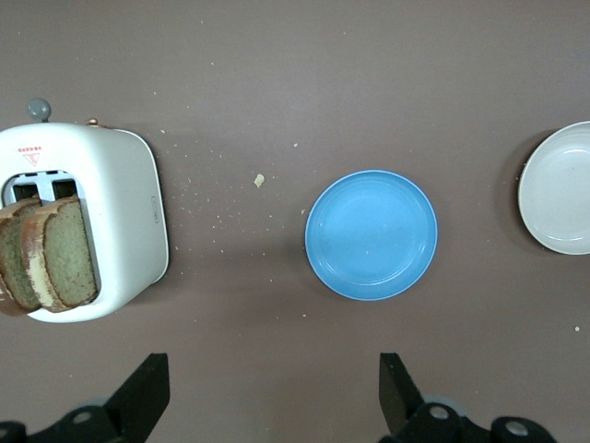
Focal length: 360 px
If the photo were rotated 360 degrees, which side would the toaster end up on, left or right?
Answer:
left
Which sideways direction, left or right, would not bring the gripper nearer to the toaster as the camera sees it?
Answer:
right
